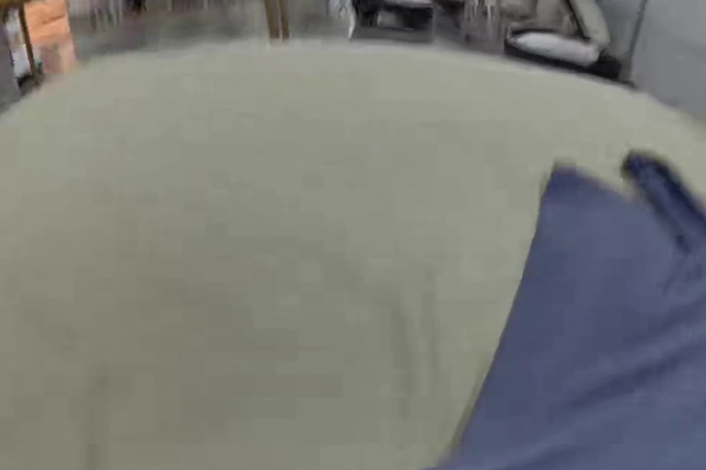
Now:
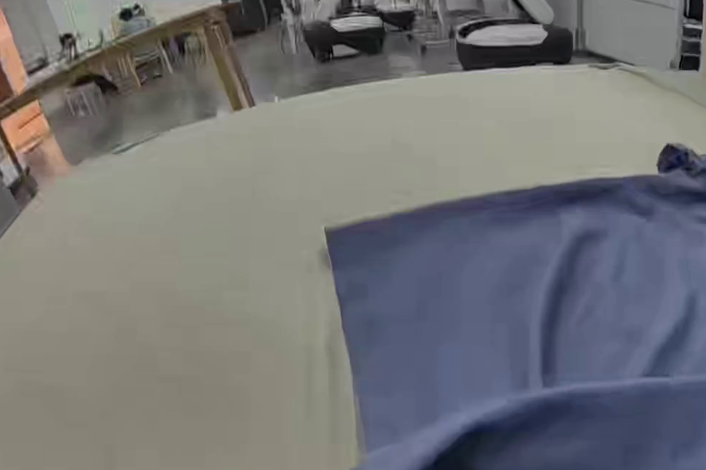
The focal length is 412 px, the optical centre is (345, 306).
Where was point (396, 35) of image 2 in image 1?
[442, 18]
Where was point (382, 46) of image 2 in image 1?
[427, 25]
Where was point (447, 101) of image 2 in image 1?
[509, 84]
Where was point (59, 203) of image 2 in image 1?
[67, 98]
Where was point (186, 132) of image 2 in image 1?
[220, 51]
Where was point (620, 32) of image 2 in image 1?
[667, 76]
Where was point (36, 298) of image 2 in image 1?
[24, 180]
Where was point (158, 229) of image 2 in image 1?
[181, 132]
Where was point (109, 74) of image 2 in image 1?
out of view
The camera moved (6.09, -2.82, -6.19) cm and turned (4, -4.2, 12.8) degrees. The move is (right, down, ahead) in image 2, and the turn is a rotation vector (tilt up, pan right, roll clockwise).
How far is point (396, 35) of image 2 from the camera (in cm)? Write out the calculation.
Same point in image 1: (442, 18)
Lens distortion: too large to triangulate
Depth by eye ≈ 373.6 cm
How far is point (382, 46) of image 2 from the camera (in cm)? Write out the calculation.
Same point in image 1: (427, 25)
Lens distortion: too large to triangulate
Depth by eye ≈ 322.8 cm
